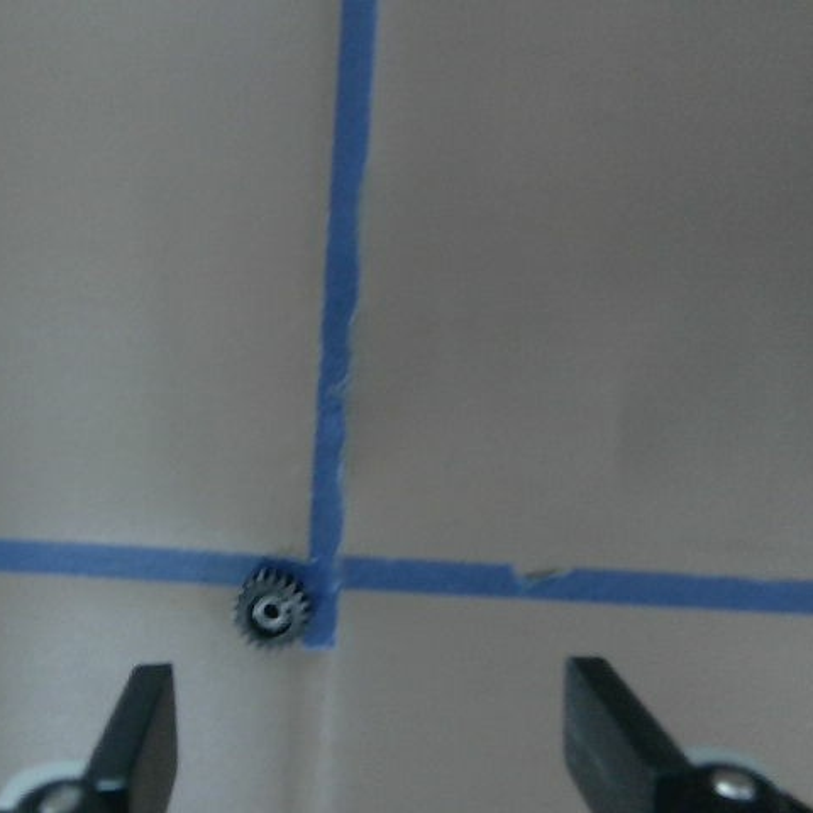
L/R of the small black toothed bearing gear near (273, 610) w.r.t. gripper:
Left
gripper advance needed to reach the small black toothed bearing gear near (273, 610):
8 centimeters
